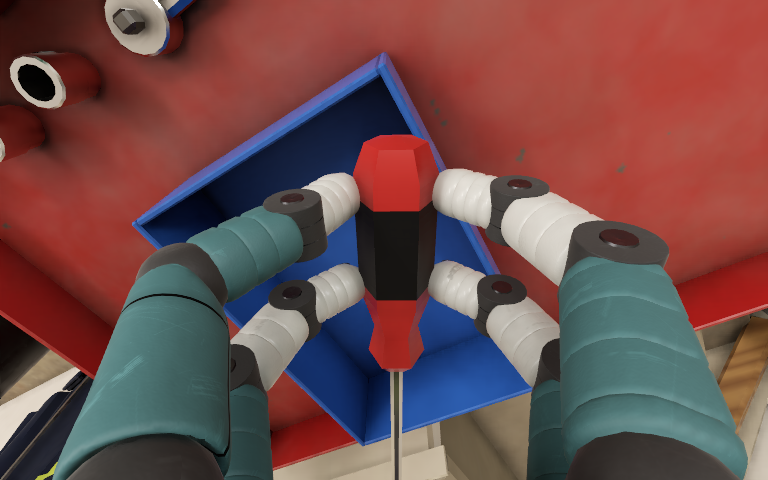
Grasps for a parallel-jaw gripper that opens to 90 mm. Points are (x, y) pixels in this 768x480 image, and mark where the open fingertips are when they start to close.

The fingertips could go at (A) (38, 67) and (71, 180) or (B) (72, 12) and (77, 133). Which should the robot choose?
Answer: B

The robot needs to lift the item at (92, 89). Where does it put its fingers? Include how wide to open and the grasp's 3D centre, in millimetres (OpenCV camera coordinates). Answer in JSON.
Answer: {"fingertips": [[46, 29], [95, 120]], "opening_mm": 51, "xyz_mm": [-186, -97, 221]}

